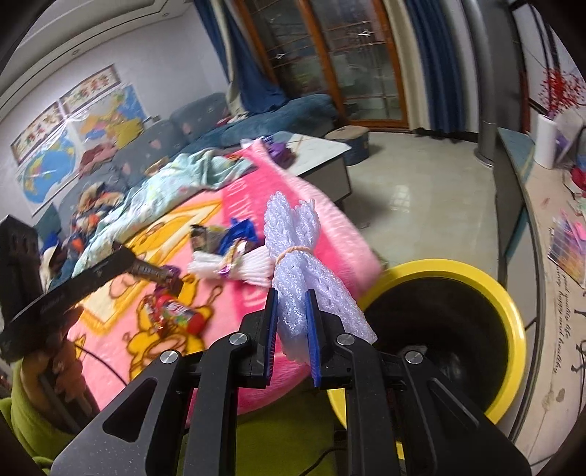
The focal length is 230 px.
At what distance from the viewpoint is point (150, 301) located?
31.9cm

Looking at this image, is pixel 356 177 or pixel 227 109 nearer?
pixel 356 177

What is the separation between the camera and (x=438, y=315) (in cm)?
30.1

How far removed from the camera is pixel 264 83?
7.204ft

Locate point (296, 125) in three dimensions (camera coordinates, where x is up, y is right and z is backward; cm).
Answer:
(97.2, 4.3, -171.9)

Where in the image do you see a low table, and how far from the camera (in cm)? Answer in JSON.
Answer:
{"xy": [322, 157], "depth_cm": 88.0}

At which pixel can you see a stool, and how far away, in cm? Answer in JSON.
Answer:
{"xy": [352, 141], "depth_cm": 146.5}

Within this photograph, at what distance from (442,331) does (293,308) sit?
0.35 m

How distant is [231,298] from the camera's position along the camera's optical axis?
0.963ft

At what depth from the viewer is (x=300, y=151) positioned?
99.0 cm

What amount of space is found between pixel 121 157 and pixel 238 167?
2.36 m

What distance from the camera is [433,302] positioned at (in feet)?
0.97

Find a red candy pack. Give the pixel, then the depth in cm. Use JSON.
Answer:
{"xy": [176, 313], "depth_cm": 26.7}

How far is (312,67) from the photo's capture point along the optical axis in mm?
1991

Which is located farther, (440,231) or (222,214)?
(440,231)

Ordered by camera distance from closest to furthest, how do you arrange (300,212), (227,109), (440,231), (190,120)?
1. (300,212)
2. (440,231)
3. (190,120)
4. (227,109)

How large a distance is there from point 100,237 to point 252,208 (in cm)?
60.4

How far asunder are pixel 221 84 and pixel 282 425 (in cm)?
363.1

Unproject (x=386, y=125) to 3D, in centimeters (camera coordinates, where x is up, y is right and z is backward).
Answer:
(117.1, 97.2, -192.4)

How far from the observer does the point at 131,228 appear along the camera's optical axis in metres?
0.59

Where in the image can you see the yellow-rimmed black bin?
[509,319]
